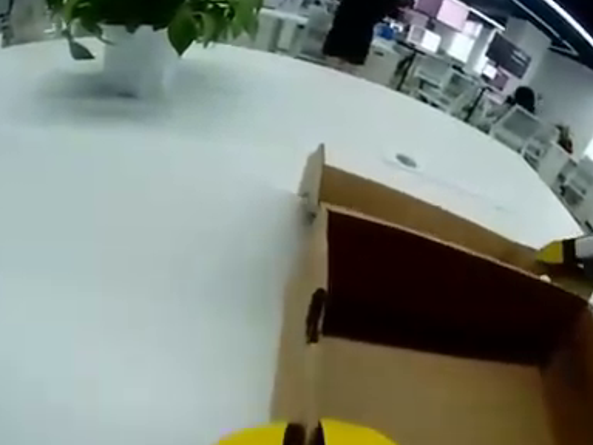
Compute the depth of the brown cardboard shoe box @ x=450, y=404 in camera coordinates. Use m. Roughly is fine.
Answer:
0.19 metres
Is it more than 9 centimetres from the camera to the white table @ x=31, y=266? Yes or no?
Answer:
yes
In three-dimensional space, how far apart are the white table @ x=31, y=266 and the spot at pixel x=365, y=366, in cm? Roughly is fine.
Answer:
27 centimetres
